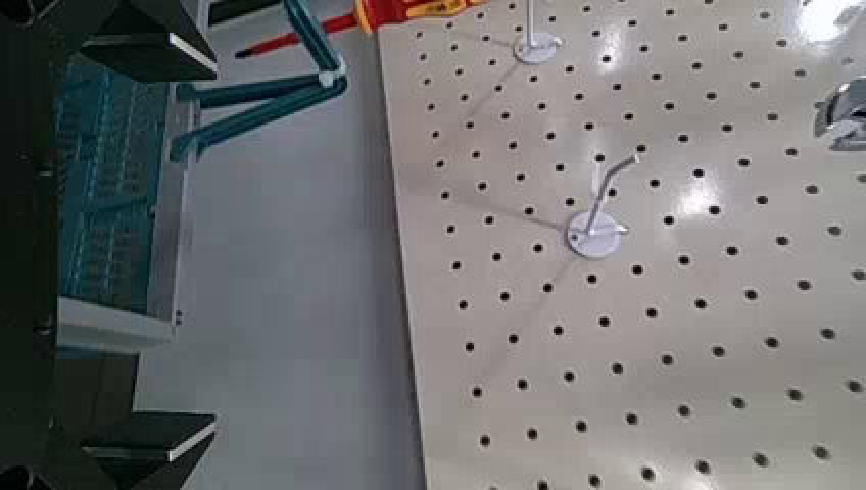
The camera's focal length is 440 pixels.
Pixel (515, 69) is 3 centimeters above the work surface.
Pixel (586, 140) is 3 centimeters above the work surface.
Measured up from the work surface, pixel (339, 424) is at 0 centimeters.
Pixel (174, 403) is 0 centimeters above the work surface.
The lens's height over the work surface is 32 centimeters.
